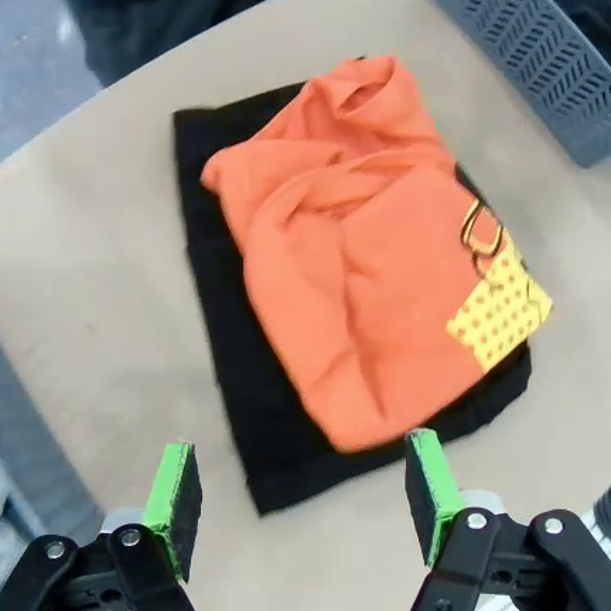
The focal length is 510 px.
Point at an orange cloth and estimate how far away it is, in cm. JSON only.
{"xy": [348, 211], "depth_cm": 36.2}
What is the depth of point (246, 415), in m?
0.39
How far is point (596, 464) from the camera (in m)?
0.42
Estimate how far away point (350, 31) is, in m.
0.47
